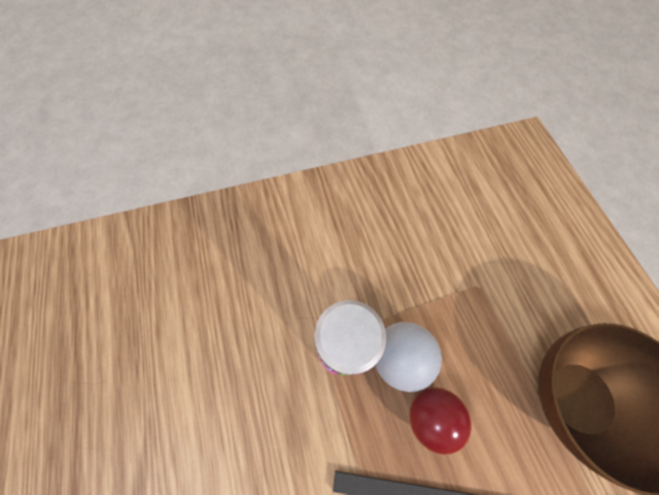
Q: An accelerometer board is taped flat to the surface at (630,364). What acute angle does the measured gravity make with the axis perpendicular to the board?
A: 54 deg.
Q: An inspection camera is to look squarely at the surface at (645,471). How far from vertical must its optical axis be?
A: 64 deg.
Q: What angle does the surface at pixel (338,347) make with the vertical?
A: 90 deg.
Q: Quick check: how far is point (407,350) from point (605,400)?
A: 0.236m.
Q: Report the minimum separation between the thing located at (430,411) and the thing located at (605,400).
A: 0.069m.
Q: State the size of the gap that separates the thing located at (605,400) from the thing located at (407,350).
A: 0.094m.
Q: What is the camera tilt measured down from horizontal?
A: 68 deg.
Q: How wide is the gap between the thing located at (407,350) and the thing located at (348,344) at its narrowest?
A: 0.006m.
